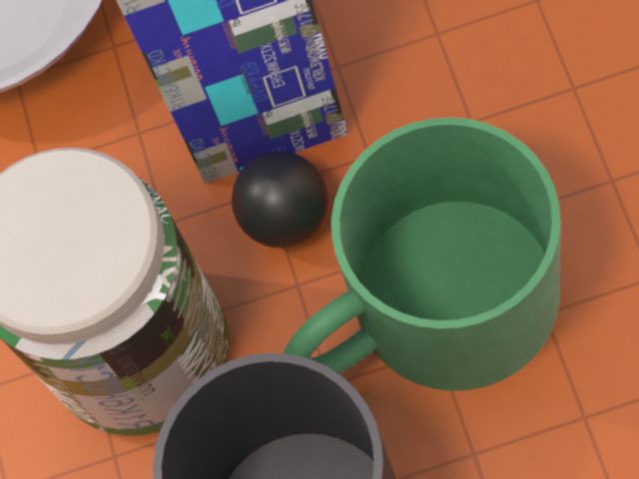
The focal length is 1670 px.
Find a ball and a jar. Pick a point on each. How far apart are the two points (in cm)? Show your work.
Ball: pixel (280, 200), depth: about 66.2 cm
Jar: pixel (103, 290), depth: about 56.1 cm
Gap across the image: about 6.6 cm
Depth gap = 66.2 - 56.1 = 10.1 cm
Straight-line distance = sqrt(gap across the image^2 + depth gap^2) = sqrt(6.6^2 + 10.1^2) = 12.1 cm
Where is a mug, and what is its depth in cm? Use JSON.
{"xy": [442, 256], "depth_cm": 68.0}
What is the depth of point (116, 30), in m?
0.745
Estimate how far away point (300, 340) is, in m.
0.610
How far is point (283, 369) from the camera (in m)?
0.581
